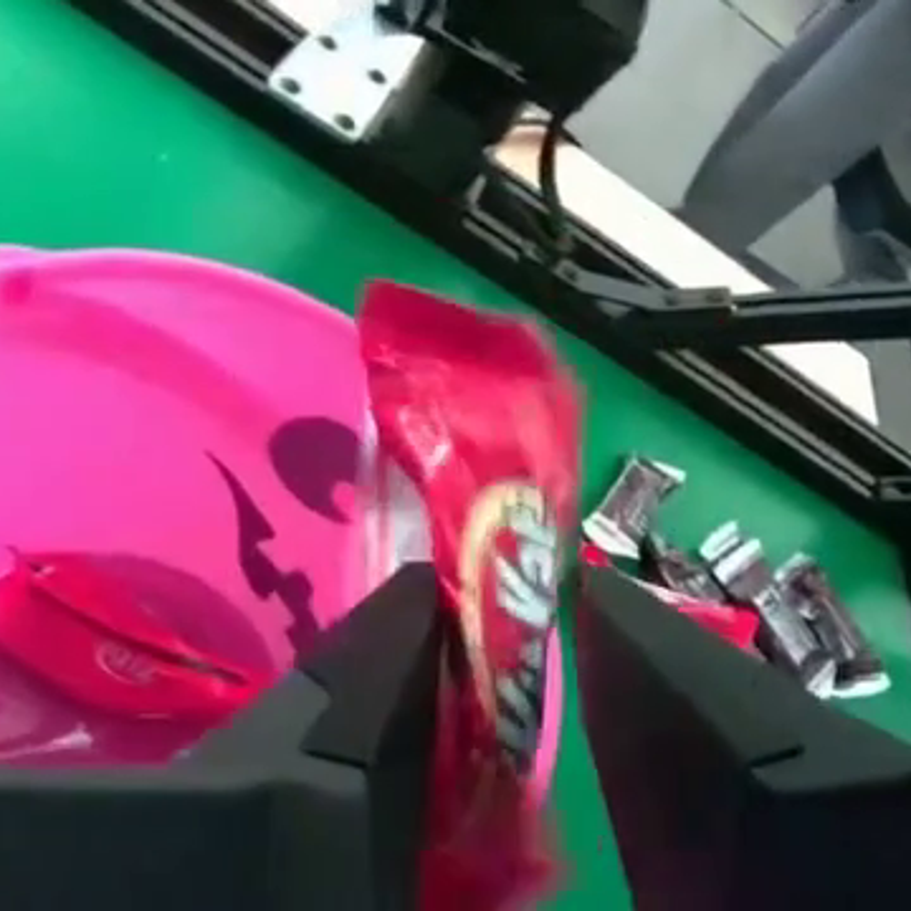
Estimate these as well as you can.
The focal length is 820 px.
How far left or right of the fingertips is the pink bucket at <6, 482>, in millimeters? left by 114
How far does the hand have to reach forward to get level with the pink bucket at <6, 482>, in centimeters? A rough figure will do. 8
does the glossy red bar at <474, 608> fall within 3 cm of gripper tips Yes.
